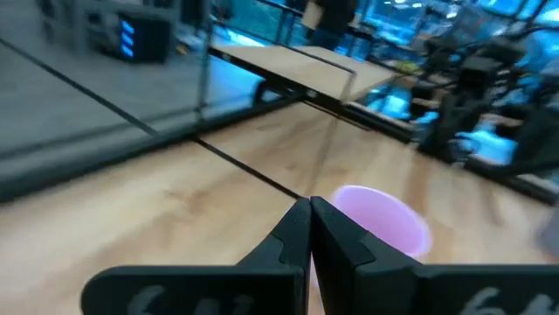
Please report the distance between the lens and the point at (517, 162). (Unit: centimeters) Estimated at 63.4 centimeters.
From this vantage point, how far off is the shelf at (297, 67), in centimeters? I'd say 39.2 centimeters.
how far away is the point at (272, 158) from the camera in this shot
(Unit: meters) 0.472 meters from the camera.
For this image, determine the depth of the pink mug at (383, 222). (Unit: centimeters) 28.7 centimeters or so.
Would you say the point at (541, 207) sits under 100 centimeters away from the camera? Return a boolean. true
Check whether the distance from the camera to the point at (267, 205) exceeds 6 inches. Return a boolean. true
